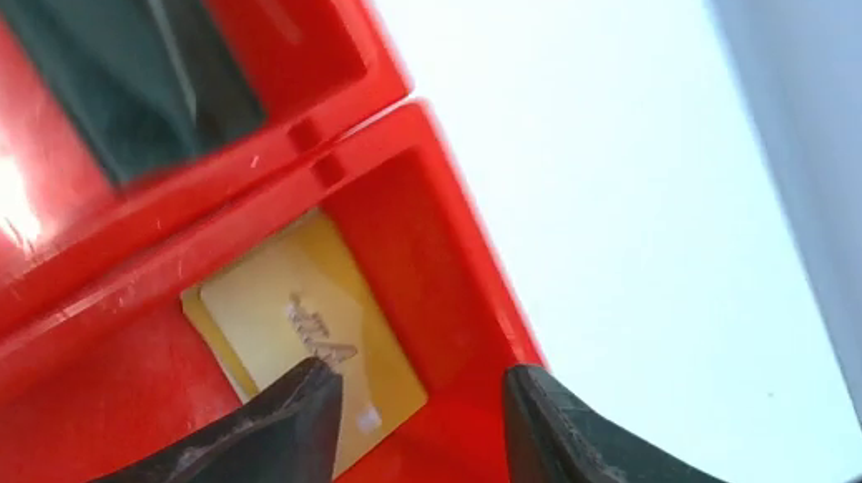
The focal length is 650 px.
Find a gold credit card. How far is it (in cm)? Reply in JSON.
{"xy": [293, 301], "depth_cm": 22.7}
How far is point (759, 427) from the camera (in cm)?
40.6
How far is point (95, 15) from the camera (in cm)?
19.4
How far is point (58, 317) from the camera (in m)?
0.127
